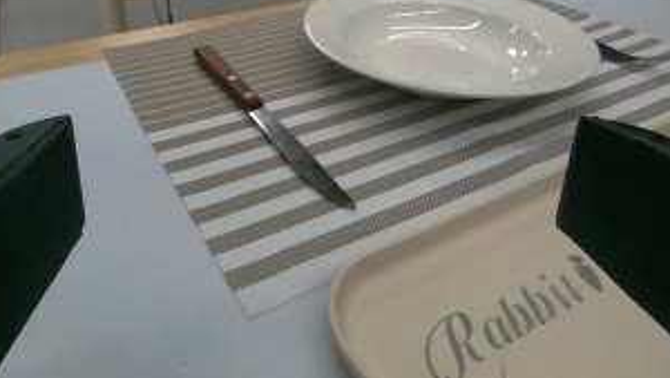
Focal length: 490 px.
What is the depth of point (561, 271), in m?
0.220
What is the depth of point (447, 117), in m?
0.331
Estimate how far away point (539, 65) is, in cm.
35.0
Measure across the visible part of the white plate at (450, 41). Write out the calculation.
Real size ≈ 20.7 cm
Opposite edges: (303, 27), (597, 53)
Apparent size = √((597 - 303)² + (53 - 27)²) = 295 px
